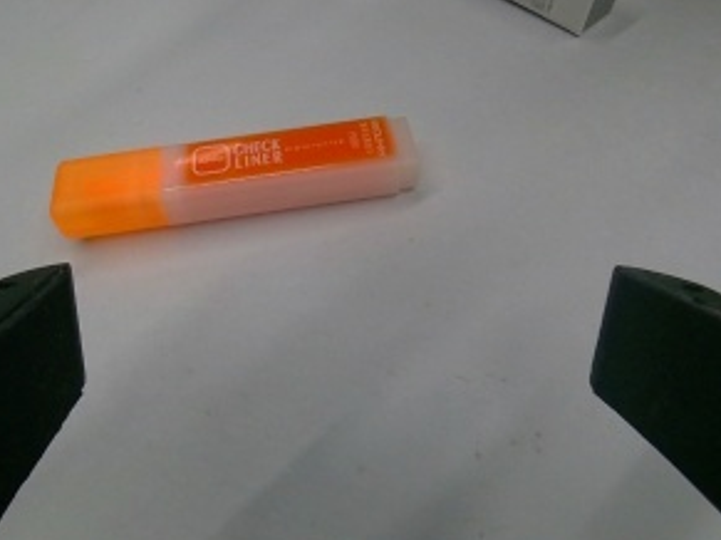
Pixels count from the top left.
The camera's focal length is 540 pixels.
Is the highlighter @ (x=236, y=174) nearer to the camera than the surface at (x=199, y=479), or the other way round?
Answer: For the surface at (x=199, y=479) versus the highlighter @ (x=236, y=174), closer to the camera is the surface at (x=199, y=479).
